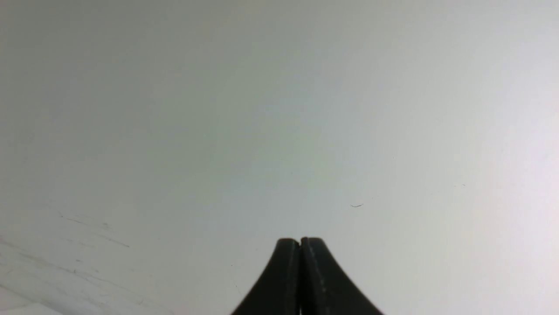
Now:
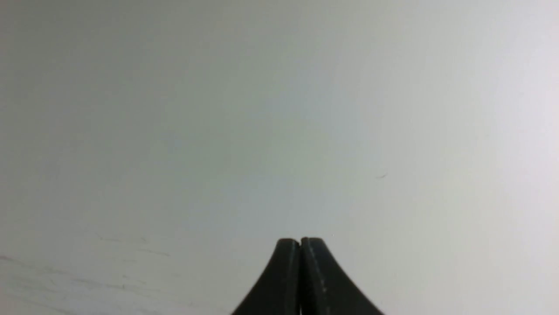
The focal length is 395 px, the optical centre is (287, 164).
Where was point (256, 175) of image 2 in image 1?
[241, 205]
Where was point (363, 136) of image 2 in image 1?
[351, 187]
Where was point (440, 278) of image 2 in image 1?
out of view
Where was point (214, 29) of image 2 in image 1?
[229, 59]
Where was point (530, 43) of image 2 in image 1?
[517, 132]
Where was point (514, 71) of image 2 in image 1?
[499, 154]
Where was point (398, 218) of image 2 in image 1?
[370, 272]
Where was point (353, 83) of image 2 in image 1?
[350, 135]
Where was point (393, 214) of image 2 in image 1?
[366, 267]
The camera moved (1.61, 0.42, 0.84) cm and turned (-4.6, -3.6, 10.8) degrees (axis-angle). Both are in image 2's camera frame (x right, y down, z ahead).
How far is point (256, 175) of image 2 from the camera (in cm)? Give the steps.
Same point in image 1: (241, 205)
Lens distortion: small
Without the rotation = (241, 205) rotated by (4.6, 3.6, -10.8) degrees = (271, 179)
Parallax in x = 271 − 256 = 15 px
Pixels from centre = 271 − 287 = -16 px
Depth = (focal length × move right − pixels from centre × move ahead) ÷ parallax = (395 × 1.61 − (-16) × 0.84) ÷ 15 = (635.95 − (-13.44)) ÷ 15 = 649.39 ÷ 15 = 43.3 cm
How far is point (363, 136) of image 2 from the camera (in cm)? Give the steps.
Same point in image 1: (351, 187)
Lens distortion: small
Without the rotation = (351, 187) rotated by (4.6, 3.6, -10.8) degrees = (377, 141)
Parallax in x = 377 − 363 = 14 px
Pixels from centre = 377 − 287 = 90 px
Depth = (focal length × move right − pixels from centre × move ahead) ÷ parallax = (395 × 1.61 − 90 × 0.84) ÷ 14 = (635.95 − 75.6) ÷ 14 = 560.35 ÷ 14 = 40.0 cm
